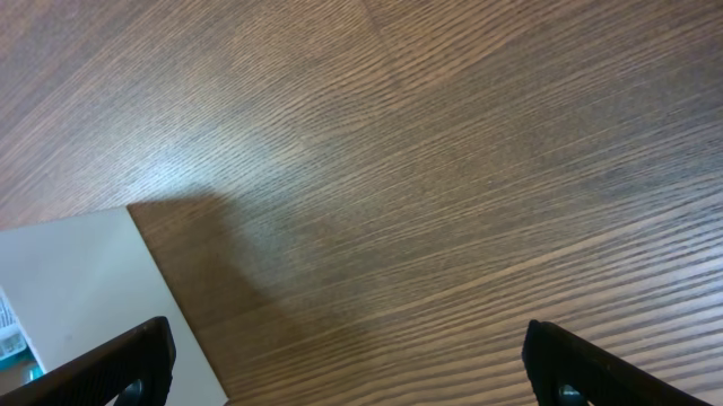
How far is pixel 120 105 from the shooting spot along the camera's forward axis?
28.8cm

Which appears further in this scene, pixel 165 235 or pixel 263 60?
pixel 165 235

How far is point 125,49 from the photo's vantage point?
0.278m

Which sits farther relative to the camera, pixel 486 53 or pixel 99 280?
pixel 99 280

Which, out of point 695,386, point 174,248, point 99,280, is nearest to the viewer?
point 695,386

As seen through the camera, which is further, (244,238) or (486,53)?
(244,238)

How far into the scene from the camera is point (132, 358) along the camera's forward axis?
7.7cm

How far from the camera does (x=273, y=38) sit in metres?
0.243

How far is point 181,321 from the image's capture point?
0.300 meters

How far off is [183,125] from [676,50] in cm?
30.7

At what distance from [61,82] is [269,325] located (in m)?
0.265

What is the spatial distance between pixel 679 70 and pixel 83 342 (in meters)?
0.374

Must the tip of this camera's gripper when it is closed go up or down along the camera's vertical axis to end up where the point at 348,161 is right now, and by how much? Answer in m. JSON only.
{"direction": "up", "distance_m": 0.061}

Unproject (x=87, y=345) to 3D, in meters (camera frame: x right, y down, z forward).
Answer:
(-0.172, 0.092, 0.231)

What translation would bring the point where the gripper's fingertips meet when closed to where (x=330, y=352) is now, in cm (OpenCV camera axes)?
(-2.0, 7.7, 17.6)

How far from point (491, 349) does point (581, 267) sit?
75 mm

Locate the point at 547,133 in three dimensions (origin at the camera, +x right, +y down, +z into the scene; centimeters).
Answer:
(10.7, -3.9, 20.6)

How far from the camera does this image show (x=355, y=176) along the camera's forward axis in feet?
0.797

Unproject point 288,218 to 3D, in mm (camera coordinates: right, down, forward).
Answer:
(-50, 12, 262)

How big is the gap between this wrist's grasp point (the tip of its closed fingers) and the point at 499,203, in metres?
0.155

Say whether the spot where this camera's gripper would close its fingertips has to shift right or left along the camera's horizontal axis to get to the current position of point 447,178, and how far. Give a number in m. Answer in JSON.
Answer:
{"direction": "right", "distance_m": 0.056}

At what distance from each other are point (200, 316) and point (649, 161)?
0.326 metres

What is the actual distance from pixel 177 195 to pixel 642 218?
311mm

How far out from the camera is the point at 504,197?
0.219 metres

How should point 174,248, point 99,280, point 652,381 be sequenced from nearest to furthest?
1. point 652,381
2. point 99,280
3. point 174,248

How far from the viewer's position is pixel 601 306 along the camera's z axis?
21.3 centimetres

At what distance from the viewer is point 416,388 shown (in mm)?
256
